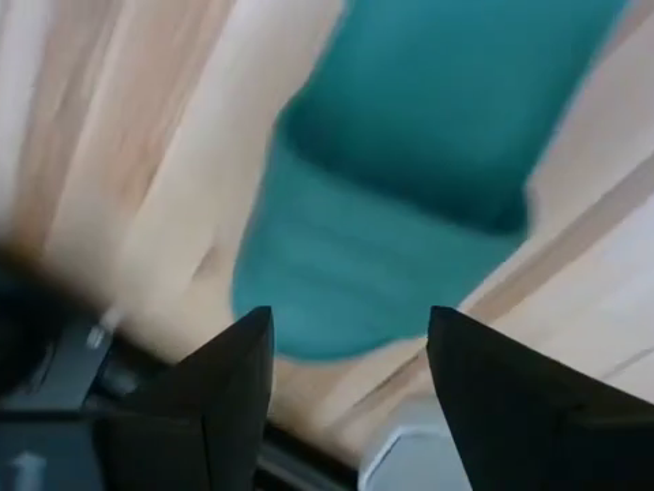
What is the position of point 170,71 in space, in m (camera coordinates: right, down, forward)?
(-0.072, -0.080, 0.202)

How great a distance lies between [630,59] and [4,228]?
0.337 metres

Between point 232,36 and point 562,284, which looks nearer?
point 232,36

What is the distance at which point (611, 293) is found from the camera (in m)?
0.222

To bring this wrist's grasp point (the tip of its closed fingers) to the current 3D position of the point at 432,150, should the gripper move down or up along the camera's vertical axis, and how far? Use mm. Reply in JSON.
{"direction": "up", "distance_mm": 59}

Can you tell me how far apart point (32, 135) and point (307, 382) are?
0.714 feet

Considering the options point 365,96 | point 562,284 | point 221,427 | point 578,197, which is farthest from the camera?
point 562,284

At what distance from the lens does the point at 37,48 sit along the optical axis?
207 millimetres

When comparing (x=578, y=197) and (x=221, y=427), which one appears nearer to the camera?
(x=221, y=427)

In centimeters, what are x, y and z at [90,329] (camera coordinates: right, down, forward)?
(-15.2, 5.4, 27.6)

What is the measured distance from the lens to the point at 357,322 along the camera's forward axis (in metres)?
0.229

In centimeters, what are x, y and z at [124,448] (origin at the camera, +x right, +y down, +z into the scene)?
(-1.7, 1.7, 3.7)

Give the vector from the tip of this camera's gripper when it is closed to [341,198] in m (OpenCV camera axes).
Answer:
(0.000, -0.041, 0.082)

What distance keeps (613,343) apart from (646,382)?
0.035 meters

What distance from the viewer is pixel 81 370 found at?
0.290 m

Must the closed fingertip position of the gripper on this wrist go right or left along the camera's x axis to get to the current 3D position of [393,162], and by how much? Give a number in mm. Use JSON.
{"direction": "right", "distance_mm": 21}

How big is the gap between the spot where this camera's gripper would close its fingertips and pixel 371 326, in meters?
0.122

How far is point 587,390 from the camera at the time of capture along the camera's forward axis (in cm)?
6.4

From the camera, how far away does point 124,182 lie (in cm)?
23.6

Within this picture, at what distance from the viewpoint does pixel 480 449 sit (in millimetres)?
79

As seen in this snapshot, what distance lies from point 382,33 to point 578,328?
18.1 centimetres

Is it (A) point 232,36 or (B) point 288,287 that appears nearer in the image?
(A) point 232,36

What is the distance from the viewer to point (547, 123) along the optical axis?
0.169 metres

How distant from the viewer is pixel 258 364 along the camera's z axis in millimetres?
84

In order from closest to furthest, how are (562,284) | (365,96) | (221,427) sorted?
(221,427) < (365,96) < (562,284)

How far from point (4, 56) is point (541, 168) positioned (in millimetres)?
261

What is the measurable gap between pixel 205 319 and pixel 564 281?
206 millimetres
